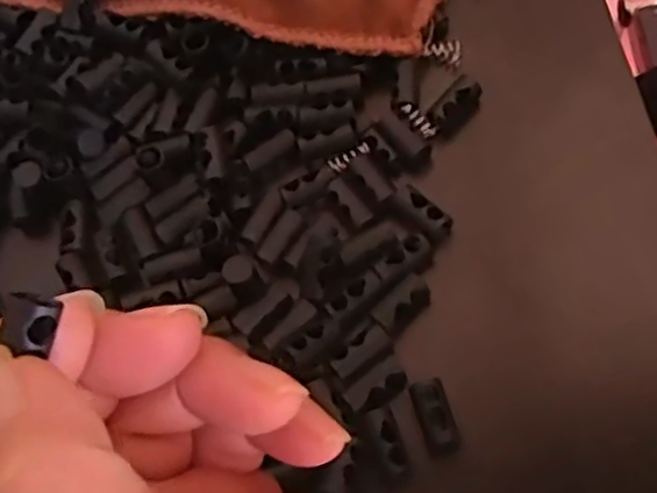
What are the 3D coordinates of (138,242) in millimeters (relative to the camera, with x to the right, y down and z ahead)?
(-58, -1, 243)

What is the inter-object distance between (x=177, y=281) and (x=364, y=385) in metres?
0.065

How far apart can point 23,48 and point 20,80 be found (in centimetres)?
1.4

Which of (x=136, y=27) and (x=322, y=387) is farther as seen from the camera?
(x=136, y=27)

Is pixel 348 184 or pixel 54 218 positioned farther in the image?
pixel 54 218

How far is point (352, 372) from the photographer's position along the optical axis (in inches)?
8.56

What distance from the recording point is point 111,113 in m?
0.266

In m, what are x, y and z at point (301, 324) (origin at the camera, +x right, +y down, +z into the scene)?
(-0.008, 0.022, 0.224)

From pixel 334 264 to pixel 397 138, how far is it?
0.046 meters

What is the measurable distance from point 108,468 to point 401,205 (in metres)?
0.141

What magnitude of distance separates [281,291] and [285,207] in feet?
0.087

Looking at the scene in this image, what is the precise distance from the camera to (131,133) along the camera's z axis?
26.3cm

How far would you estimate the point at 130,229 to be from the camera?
0.803 feet

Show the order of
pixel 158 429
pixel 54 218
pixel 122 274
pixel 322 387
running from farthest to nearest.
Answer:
pixel 54 218, pixel 122 274, pixel 322 387, pixel 158 429

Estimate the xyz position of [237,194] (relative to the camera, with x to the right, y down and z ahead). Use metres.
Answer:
(-0.028, -0.016, 0.246)

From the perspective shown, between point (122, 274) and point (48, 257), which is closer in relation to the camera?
point (122, 274)

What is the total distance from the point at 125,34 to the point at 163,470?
160 mm

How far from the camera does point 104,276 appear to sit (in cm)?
23.9

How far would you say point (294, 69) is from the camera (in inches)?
10.27

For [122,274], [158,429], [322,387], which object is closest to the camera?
[158,429]

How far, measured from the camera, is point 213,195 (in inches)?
9.66

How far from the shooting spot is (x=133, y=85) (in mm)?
264

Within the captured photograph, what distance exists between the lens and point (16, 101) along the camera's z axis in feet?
0.861
